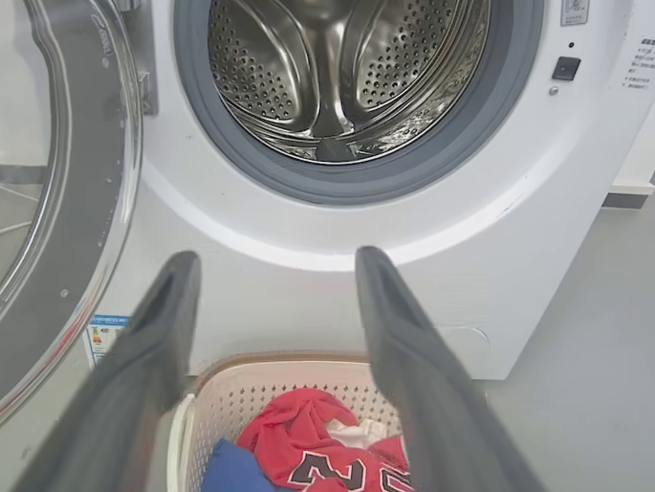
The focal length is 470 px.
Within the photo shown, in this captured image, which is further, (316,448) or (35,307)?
(316,448)

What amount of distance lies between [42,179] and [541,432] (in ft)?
2.336

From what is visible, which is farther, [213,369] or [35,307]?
[213,369]

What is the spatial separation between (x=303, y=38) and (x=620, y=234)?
924mm

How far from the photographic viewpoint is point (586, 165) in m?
0.510

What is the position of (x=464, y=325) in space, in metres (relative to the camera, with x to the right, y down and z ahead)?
(0.181, 0.107, 0.643)

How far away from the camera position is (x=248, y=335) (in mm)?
613

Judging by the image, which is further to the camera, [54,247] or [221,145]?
[221,145]

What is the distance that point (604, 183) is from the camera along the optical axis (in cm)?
52.5

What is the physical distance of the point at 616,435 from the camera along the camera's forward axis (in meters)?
0.709

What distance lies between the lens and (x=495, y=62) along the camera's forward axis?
1.536 ft

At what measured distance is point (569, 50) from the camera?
1.486 feet

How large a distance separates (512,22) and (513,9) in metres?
0.012

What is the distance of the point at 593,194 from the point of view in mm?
534

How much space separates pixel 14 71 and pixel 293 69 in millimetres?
584

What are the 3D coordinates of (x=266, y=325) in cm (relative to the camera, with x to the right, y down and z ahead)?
(-8.0, 10.3, 60.6)

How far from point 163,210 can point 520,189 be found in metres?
0.392

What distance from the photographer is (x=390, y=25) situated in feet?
2.602

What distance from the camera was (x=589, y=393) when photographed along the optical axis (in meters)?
0.770

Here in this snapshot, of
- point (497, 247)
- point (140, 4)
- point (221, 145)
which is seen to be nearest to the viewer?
point (140, 4)

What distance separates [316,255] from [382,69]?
0.436 meters

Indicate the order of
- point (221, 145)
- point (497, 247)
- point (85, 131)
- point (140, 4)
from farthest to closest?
point (497, 247) → point (221, 145) → point (140, 4) → point (85, 131)

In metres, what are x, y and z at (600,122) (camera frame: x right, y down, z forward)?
(0.274, -0.125, 0.480)
